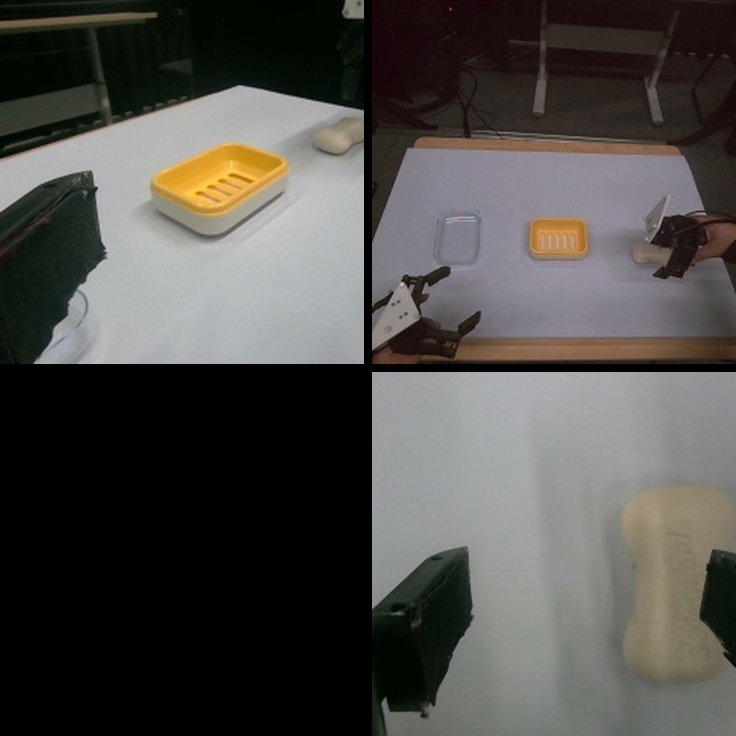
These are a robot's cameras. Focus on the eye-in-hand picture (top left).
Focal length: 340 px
Planning a pinch grasp on the dish at (220,184): how wide is it? I need it in m.
0.137 m
What's the length of the vector from the soap at (342,135) to the dish at (220,184)? I need it in m.
0.184 m
